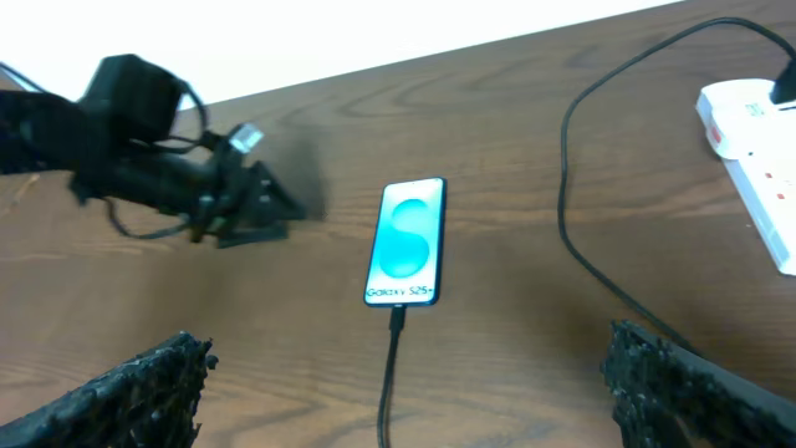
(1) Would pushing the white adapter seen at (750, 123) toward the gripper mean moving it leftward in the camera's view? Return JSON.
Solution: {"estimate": "yes"}
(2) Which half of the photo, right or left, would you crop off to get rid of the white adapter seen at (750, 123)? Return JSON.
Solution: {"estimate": "right"}
